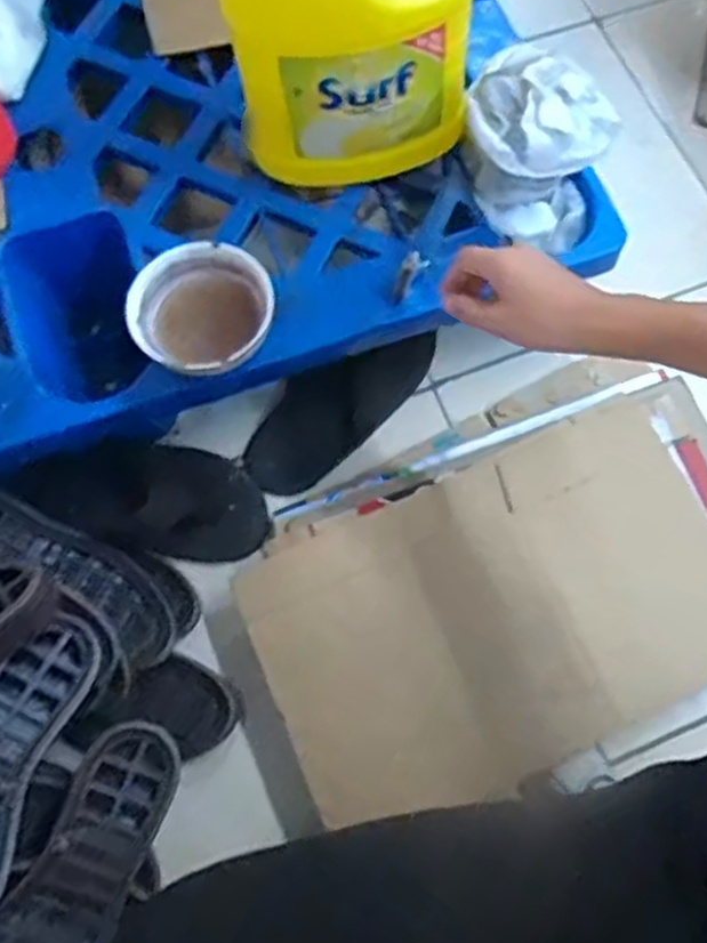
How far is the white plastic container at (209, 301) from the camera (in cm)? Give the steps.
Opposite edges: (123, 309), (274, 308)
Physical size ≈ 12.8 cm
Size in pixels = √((274 − 123)² + (309 − 308)²) = 151 px
Focal length ≈ 830 px
Distance from the camera = focal length × physical size ÷ size in pixels = 830 × 12.8 ÷ 151 = 70.4 cm
